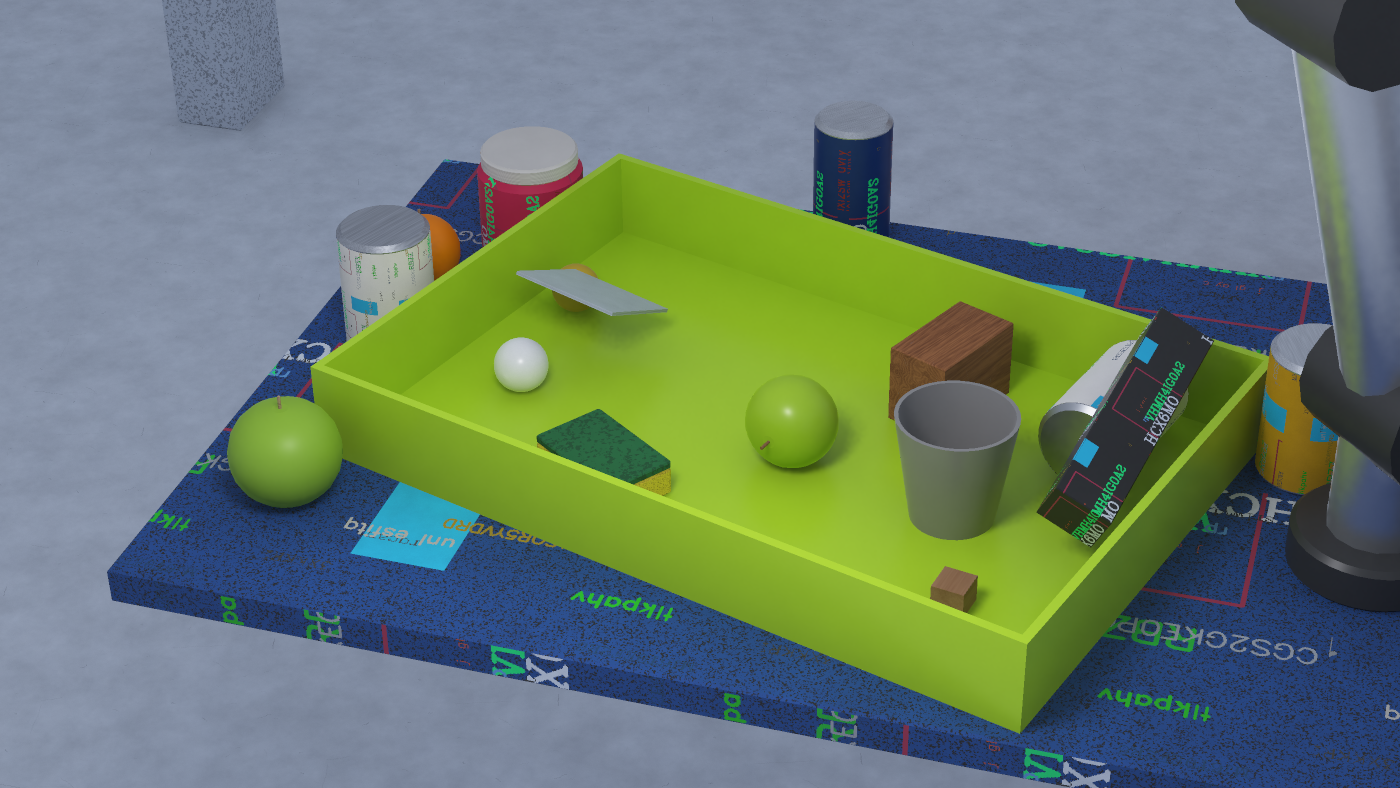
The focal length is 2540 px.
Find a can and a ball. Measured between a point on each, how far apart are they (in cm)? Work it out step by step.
Can: pixel (853, 165), depth ≈ 211.2 cm
Ball: pixel (521, 364), depth ≈ 196.8 cm
Offset in the image plane ≈ 31.4 cm
Depth offset = 211.2 - 196.8 = 14.4 cm
Straight-line distance = sqrt(offset in the image plane^2 + depth offset^2) = sqrt(31.4^2 + 14.4^2) = 34.5 cm
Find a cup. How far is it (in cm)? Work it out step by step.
Location: (949, 476)
Opposite edges: (957, 381), (957, 539)
Apparent span = 539 - 381 = 158 px
Physical span ≈ 11.6 cm
Depth = focal length * physical span / apparent span = 2540 * 11.6 / 158 = 186.5 cm
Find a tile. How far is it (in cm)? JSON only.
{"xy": [592, 292], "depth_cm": 200.3}
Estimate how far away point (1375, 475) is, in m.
1.726
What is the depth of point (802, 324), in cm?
207.5
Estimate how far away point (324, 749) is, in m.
2.934
